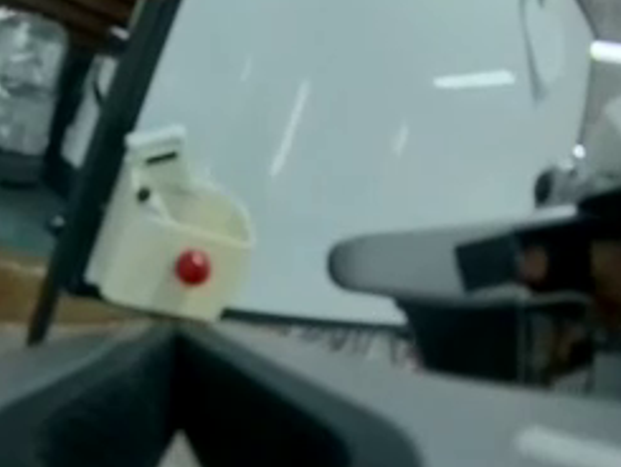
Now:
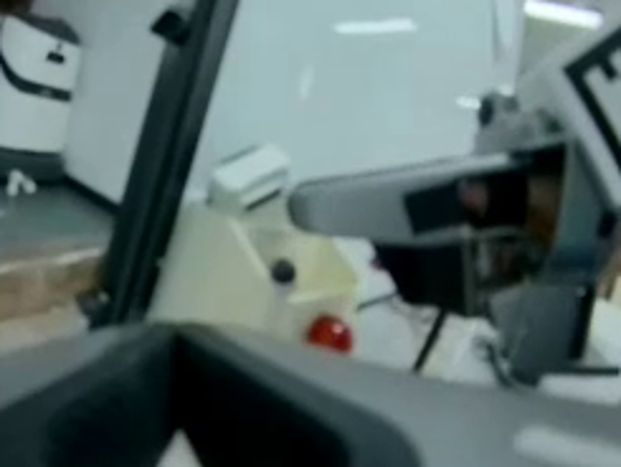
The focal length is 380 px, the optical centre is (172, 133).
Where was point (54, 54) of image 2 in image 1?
hidden
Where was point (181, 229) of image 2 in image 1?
[118, 182]
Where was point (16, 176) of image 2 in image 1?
hidden
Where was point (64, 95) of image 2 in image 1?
hidden
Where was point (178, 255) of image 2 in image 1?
[114, 200]
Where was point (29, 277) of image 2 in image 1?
hidden
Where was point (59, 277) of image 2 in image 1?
hidden
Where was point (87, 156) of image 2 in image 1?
hidden
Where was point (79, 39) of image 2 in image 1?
hidden
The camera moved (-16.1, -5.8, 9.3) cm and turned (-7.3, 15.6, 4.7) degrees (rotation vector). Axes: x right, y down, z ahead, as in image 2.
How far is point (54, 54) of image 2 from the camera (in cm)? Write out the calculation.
Match in image 1: hidden, so can't triangulate
Depth by eye ≈ 221.3 cm
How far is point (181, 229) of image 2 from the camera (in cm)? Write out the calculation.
Match in image 1: (118, 182)
Lens distortion: small
With the camera's turn undone = (118, 182) rotated by (7.3, -15.6, -4.7) degrees = (9, 144)
Shift in x = 9 − 181 = -172 px
Pixels from centre = 9 − 172 = -163 px
Depth = (focal length × move right − pixels from centre × move ahead) / shift = (380 × (-16.1) − (-163) × 9.3) / (-172) = (-6118 − (-1515.9)) / (-172) = -4602.1 / (-172) = 26.8 cm
